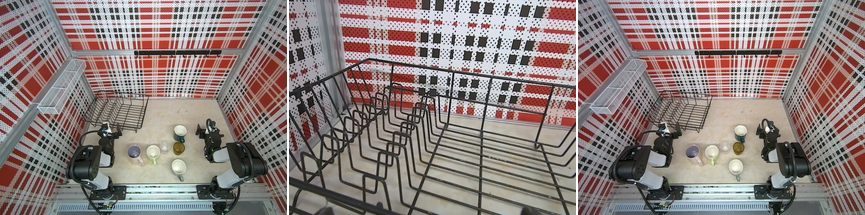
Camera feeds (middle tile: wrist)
Q: Which one is less deep in the scene, the surface at column 567, row 210 or the surface at column 446, row 3?
A: the surface at column 567, row 210
Q: From the camera, how far is the surface at column 363, row 15?
A: 17.9 in
Q: the camera and the surface at column 441, row 165 more than 30 in apart? True or false?
A: false
Q: Depth difference? the surface at column 446, row 45 vs. the surface at column 485, row 203.
A: 7.8 in
Q: How far is it from the surface at column 485, row 203 over to the surface at column 446, row 45?
A: 13.4 in
Q: is the surface at column 477, row 199 further away than 4.9 in from cam
True or false?
A: true
Q: Roughly how far is the surface at column 363, row 15 from the surface at column 441, row 165 in the actual scene?
A: 14.5 in
Q: Give the 3D distance separating the surface at column 446, row 3 and the surface at column 567, row 210.
A: 16.5 in
